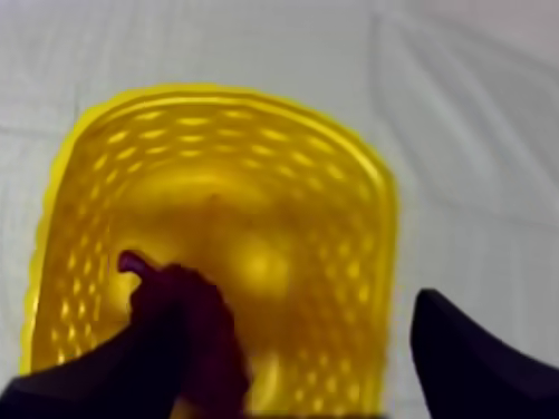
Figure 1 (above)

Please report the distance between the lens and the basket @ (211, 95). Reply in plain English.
About 224 mm.
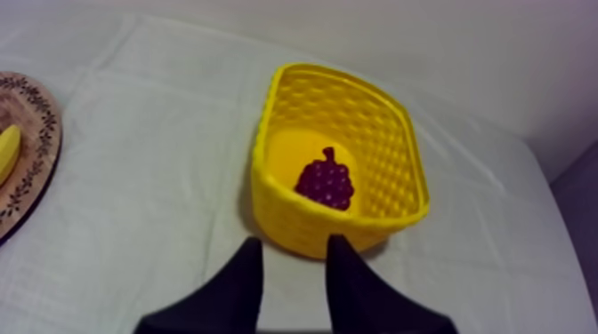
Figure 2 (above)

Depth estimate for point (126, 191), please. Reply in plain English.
About 346 mm from the camera.
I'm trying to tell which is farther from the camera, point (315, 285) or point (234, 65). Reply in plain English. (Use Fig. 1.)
That's point (234, 65).
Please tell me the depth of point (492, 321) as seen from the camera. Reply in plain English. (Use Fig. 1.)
I'd estimate 352 mm.
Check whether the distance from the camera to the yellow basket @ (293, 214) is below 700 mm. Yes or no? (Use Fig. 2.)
yes
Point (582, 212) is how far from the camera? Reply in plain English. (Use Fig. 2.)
I'd estimate 726 mm.
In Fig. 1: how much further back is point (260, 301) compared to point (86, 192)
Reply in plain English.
85 mm farther.
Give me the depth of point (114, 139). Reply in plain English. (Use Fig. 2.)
Maybe 382 mm.
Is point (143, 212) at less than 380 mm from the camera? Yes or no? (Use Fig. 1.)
yes
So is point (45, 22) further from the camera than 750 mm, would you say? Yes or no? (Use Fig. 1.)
no
